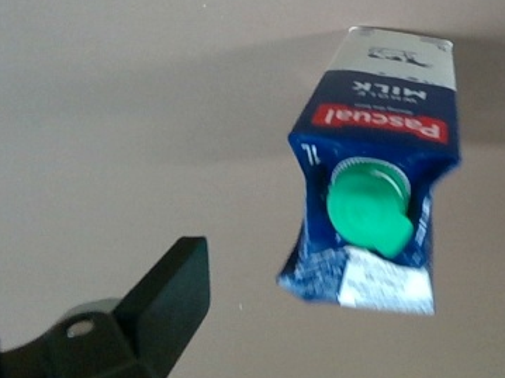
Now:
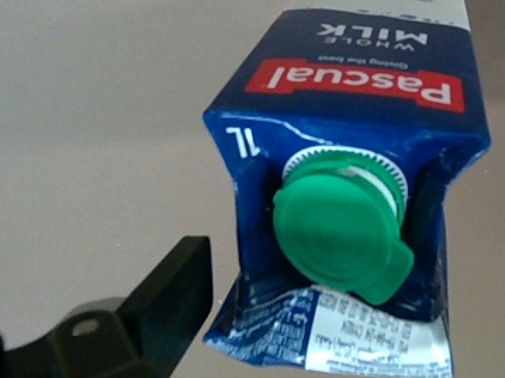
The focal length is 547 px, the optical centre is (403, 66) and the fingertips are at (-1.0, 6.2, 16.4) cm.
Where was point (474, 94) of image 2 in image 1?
[454, 132]
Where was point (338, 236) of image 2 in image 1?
[366, 213]
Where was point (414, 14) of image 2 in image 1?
[417, 77]
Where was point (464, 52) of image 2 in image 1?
[450, 105]
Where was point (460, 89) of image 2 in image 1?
[445, 128]
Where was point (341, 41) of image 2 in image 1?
[368, 94]
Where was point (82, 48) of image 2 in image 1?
[152, 87]
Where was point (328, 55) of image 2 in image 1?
[360, 103]
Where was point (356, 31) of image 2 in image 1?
[378, 88]
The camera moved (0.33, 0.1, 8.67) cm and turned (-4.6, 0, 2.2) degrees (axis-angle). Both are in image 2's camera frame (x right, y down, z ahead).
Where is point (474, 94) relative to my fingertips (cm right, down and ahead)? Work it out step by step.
Same point in image 1: (454, 132)
Lens distortion: small
With the camera's turn undone = (454, 132) rotated by (4.6, 0, -2.2) degrees = (455, 86)
Shift in x = 455 - 474 = -19 px
Pixels from centre = 455 - 403 = 52 px
Depth = (focal length * move right - pixels from centre * move ahead) / shift = (547 * 0.33 - 52 * 8.67) / (-19) = (180.51 - 450.84) / (-19) = -270.33 / (-19) = 14.2 cm
Right of the camera = (x - centre x) * depth / focal length = (474 - 403) * 14.2 / 547 = 1.8 cm
Down from the camera = (y - centre y) * depth / focal length = (94 - 66) * 14.2 / 547 = 0.7 cm
Offset = (right, down, depth) - fingertips = (1.8, 0.7, 14.2) - (-1.0, 6.2, 16.4) = (2.8, -5.5, -2.2) cm
Between the fingers? no
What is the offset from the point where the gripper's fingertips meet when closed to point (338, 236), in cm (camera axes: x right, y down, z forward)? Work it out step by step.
Same point in image 1: (366, 213)
Lens distortion: small
With the camera's turn undone = (366, 213) rotated by (4.6, 0, -2.2) degrees = (371, 168)
Shift in y = 168 - 236 = -68 px
Pixels from centre = 168 - 66 = 102 px
Depth = (focal length * move down - pixels from centre * move ahead) / shift = (547 * 0.1 - 102 * 8.67) / (-68) = (54.7 - 884.34) / (-68) = -829.64 / (-68) = 12.2 cm
Right of the camera = (x - centre x) * depth / focal length = (338 - 403) * 12.2 / 547 = -1.4 cm
Down from the camera = (y - centre y) * depth / focal length = (236 - 66) * 12.2 / 547 = 3.8 cm
Offset = (right, down, depth) - fingertips = (-1.4, 3.8, 12.2) - (-1.0, 6.2, 16.4) = (-0.4, -2.4, -4.2) cm
Between the fingers? no
